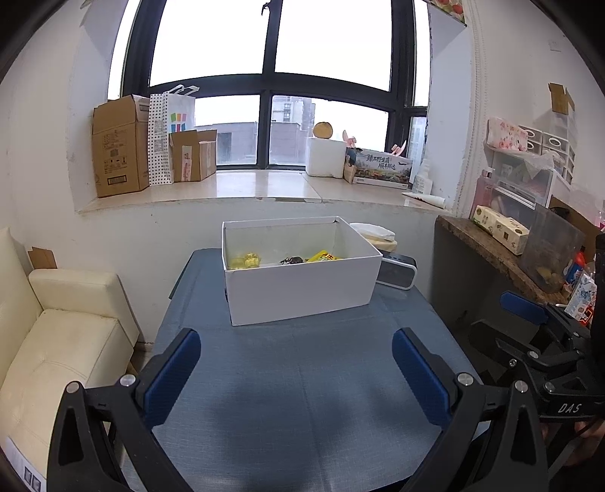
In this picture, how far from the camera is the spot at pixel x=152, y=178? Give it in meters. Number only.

0.780

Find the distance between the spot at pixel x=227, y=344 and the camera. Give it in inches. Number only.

14.2

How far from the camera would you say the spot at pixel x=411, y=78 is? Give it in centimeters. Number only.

86.1

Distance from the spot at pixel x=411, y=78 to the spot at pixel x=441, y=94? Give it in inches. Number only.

13.3

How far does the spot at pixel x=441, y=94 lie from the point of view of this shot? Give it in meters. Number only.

0.668

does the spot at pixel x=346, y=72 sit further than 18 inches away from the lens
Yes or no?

yes

